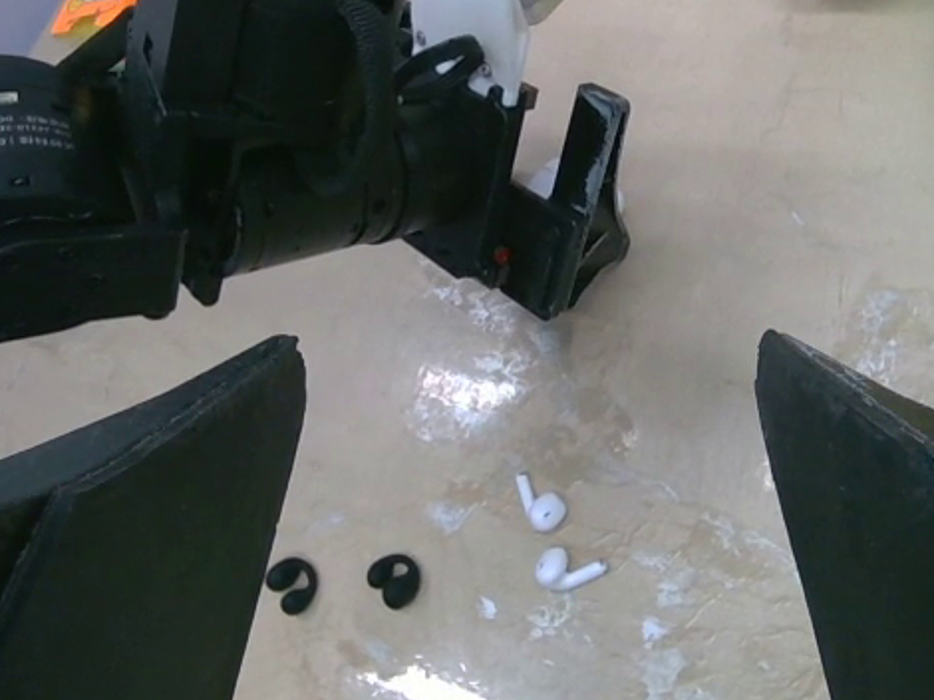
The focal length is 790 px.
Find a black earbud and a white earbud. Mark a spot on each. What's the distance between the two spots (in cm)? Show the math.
Black earbud: at (392, 573), depth ≈ 38.1 cm
White earbud: at (551, 567), depth ≈ 35.2 cm
Gap in the image plane ≈ 7.8 cm
Depth gap = 38.1 − 35.2 = 2.9 cm
Straight-line distance = √(gap in the image plane² + depth gap²) = √(7.8² + 2.9²) = 8.3 cm
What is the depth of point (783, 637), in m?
0.32
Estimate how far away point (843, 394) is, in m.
0.11
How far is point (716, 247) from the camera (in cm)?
39.3
